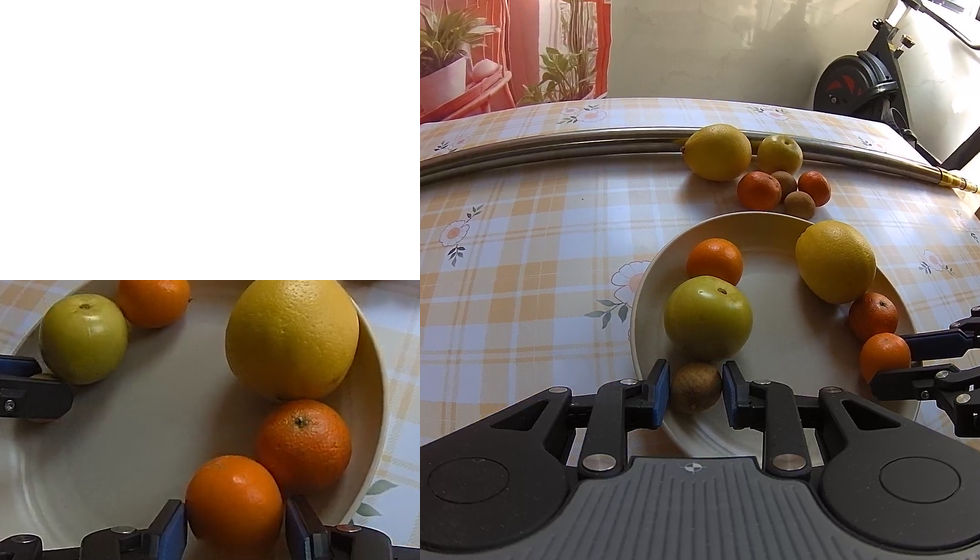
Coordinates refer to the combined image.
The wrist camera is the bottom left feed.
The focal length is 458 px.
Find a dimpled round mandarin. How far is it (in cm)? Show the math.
Pixel: (235, 506)
Edge pixels: (192, 477), (278, 538)
Size in pixels = sqrt((278 - 192)**2 + (538 - 477)**2) = 105 px
Actual size ~ 3.3 cm
Depth = focal length * actual size / size in pixels = 458 * 3.3 / 105 = 14.4 cm
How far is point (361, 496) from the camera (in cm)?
15.7
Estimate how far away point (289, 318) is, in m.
0.173
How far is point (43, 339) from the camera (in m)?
0.212
